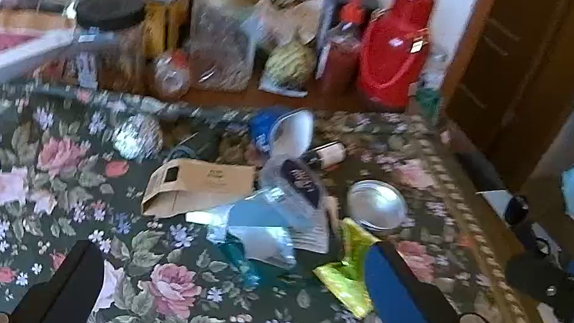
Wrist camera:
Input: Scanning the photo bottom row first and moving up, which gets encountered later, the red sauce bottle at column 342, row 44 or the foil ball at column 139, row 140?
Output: The red sauce bottle
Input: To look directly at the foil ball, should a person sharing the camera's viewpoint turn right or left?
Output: Left
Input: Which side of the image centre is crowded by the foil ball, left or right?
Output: Left
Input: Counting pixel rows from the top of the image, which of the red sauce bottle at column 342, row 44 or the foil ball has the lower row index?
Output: The red sauce bottle
